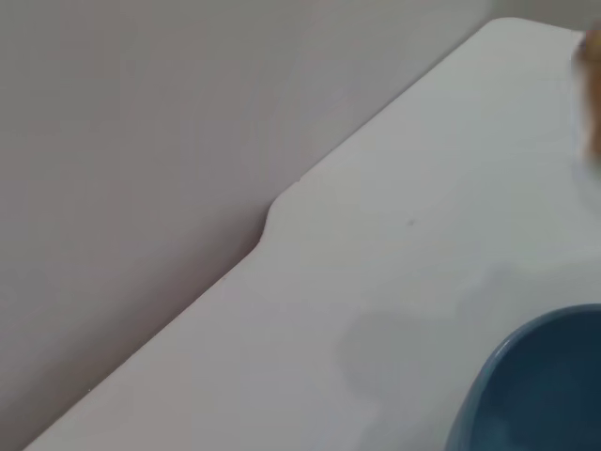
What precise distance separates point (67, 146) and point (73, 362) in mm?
138

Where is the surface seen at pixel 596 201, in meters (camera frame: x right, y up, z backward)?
(0.214, 0.019, -0.410)

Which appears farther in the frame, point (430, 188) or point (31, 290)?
point (430, 188)

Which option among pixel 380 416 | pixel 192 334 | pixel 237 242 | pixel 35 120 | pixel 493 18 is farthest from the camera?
pixel 493 18

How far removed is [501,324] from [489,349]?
0.02m

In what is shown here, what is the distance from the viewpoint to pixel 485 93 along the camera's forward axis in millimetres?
520

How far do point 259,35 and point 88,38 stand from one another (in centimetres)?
11.9

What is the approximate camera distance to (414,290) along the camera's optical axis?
368mm

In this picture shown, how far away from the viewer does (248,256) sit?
405mm

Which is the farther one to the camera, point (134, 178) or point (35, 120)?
point (134, 178)

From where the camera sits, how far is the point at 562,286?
1.181 ft

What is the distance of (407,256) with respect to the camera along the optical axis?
39.0 centimetres

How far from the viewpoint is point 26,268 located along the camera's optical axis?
0.966 feet

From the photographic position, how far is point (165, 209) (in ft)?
1.16

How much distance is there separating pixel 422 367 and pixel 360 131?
236 millimetres

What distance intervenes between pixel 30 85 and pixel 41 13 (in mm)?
32

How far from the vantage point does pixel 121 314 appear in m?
0.36

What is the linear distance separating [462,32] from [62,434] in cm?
49.9

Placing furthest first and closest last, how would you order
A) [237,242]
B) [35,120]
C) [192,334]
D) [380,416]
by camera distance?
[237,242], [192,334], [380,416], [35,120]

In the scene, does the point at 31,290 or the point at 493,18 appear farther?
the point at 493,18

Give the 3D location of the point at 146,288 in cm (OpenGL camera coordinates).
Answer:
(-9.5, -3.9, -37.0)

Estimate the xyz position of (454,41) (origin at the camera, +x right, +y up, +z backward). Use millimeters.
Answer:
(160, 185, -574)

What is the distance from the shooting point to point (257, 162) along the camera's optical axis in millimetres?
406
